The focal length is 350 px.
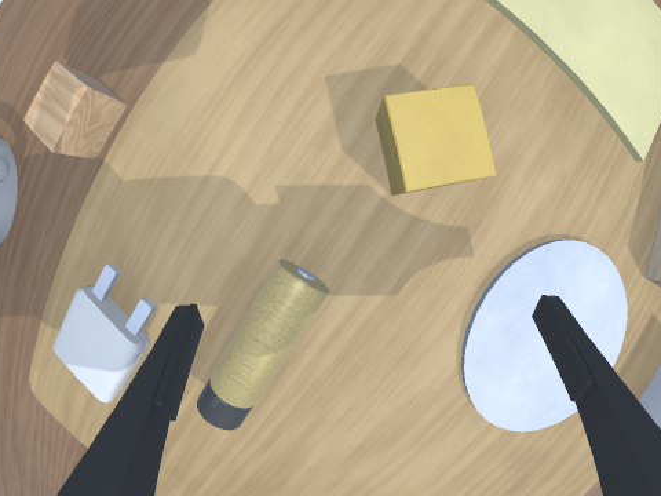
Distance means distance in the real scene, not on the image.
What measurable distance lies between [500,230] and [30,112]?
0.663 ft

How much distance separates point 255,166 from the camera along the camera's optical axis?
12.7 cm

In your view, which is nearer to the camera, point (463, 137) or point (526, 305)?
point (463, 137)

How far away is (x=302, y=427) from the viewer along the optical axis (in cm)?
13.8

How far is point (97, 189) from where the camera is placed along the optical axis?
13.0cm

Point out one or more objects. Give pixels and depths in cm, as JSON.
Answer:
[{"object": "charger", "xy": [102, 338], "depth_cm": 12.0}, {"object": "cube", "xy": [434, 138], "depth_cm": 9.5}, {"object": "block", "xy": [73, 112], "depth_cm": 9.8}, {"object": "coaster", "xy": [512, 343], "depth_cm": 12.7}, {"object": "tile", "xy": [609, 57], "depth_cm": 10.9}, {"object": "battery", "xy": [260, 345], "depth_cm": 11.2}]

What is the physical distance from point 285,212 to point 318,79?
0.176 ft

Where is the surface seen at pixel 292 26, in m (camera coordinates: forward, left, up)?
(0.120, 0.016, 0.090)

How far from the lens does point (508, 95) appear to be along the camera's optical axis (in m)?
0.120

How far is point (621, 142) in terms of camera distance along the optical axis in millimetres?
119

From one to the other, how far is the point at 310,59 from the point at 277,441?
0.164m

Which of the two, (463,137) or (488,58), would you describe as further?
(488,58)

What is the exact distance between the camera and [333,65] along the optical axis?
12.1cm

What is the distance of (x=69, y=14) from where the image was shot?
121mm

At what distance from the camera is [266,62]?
12.2 centimetres

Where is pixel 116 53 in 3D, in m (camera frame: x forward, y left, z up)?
(0.123, 0.101, 0.092)

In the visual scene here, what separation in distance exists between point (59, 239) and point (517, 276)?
0.685 feet
